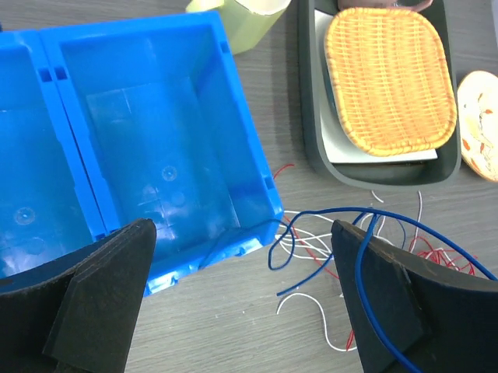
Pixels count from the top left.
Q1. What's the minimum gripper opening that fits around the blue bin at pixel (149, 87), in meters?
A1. Approximately 0.147 m.

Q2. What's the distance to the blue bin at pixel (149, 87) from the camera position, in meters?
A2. Approximately 0.364 m.

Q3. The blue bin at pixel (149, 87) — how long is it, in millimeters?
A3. Approximately 236 mm.

